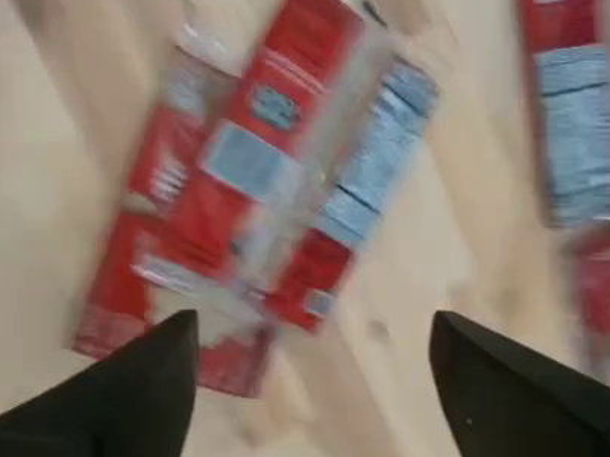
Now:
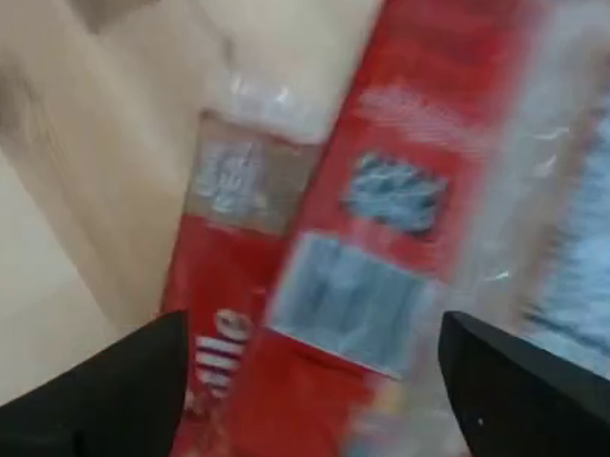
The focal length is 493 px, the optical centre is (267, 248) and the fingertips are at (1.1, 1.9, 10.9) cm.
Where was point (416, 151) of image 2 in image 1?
[290, 88]
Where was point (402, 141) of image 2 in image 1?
[283, 81]
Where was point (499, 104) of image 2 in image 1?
[334, 71]
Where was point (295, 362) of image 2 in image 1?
[211, 189]
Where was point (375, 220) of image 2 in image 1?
[264, 120]
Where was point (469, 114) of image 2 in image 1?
[319, 73]
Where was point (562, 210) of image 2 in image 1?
[360, 132]
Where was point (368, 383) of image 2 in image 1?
[248, 205]
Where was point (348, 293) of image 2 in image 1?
[244, 156]
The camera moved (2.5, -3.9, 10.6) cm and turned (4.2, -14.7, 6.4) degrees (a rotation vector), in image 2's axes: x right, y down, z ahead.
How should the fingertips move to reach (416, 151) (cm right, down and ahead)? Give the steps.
Same point in image 1: (290, 88)
Lens distortion: small
With the camera's turn undone = (290, 88) rotated by (-4.2, 14.7, -6.4) degrees = (402, 113)
Parallax in y = 113 - 151 = -38 px
Pixels from centre = 113 - 248 = -135 px
Depth = (focal length · move down - pixels from centre · move ahead) / parallax = (493 · (-3.9) - (-135) · 10.6) / (-38) = (-1922.7 - (-1431)) / (-38) = -491.7 / (-38) = 12.9 cm
Right of the camera = (x - centre x) · depth / focal length = (416 - 267) · 12.9 / 493 = 3.9 cm
Down from the camera = (y - centre y) · depth / focal length = (151 - 248) · 12.9 / 493 = -2.5 cm
Offset = (right, down, depth) - fingertips = (3.9, -2.5, 12.9) - (1.1, 1.9, 10.9) = (2.8, -4.4, 2.0) cm
Between the fingers? no
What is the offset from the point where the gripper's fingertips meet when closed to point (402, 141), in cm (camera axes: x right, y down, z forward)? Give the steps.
Same point in image 1: (283, 81)
Lens distortion: small
With the camera's turn undone = (283, 81) rotated by (-4.2, 14.7, -6.4) degrees = (394, 107)
Parallax in y = 107 - 141 = -34 px
Pixels from centre = 107 - 248 = -141 px
Depth = (focal length · move down - pixels from centre · move ahead) / parallax = (493 · (-3.9) - (-141) · 10.6) / (-34) = (-1922.7 - (-1494.6)) / (-34) = -428.1 / (-34) = 12.6 cm
Right of the camera = (x - centre x) · depth / focal length = (402 - 267) · 12.6 / 493 = 3.5 cm
Down from the camera = (y - centre y) · depth / focal length = (141 - 248) · 12.6 / 493 = -2.7 cm
Offset = (right, down, depth) - fingertips = (3.5, -2.7, 12.6) - (1.1, 1.9, 10.9) = (2.4, -4.6, 1.7) cm
Between the fingers? no
